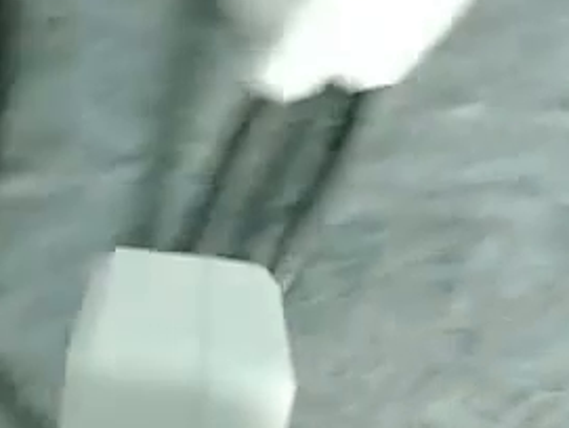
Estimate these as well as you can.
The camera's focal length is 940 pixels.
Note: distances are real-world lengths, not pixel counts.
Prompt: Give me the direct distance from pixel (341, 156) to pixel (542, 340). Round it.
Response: Straight line: 6 cm.

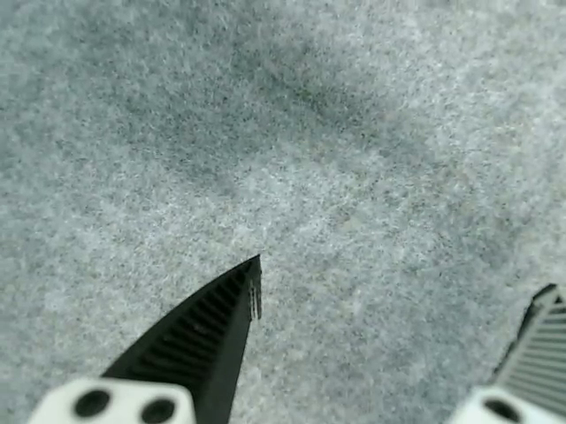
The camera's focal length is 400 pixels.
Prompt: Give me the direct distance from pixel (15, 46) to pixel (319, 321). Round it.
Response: Straight line: 15 cm.

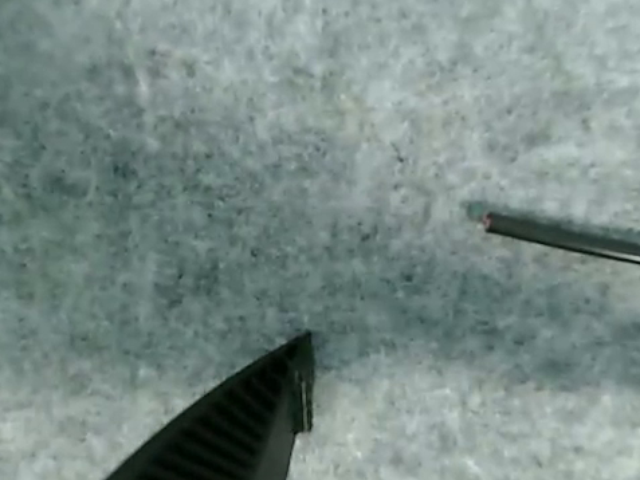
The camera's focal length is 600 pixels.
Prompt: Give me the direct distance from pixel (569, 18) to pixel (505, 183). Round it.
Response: Straight line: 3 cm.

